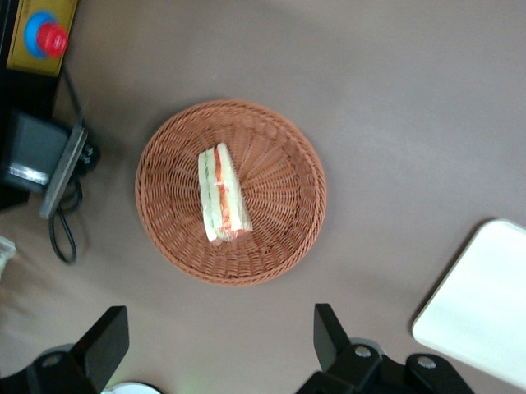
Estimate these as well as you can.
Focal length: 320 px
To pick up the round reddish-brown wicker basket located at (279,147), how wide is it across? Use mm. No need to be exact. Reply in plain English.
It's about 293mm across.
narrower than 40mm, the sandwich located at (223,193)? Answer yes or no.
No.
